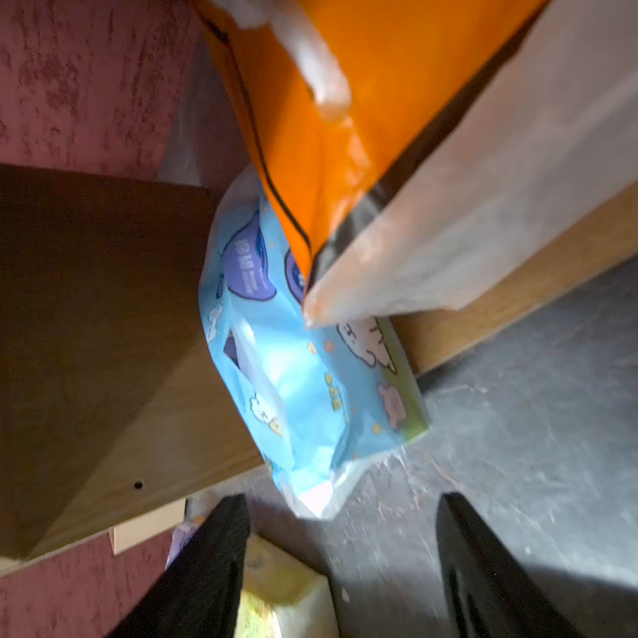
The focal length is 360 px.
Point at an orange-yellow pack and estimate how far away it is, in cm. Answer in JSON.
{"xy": [419, 116], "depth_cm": 5.8}
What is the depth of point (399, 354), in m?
0.15
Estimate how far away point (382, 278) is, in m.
0.08
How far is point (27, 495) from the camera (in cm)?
19.6
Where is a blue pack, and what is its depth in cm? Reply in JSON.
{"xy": [323, 386], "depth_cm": 14.5}
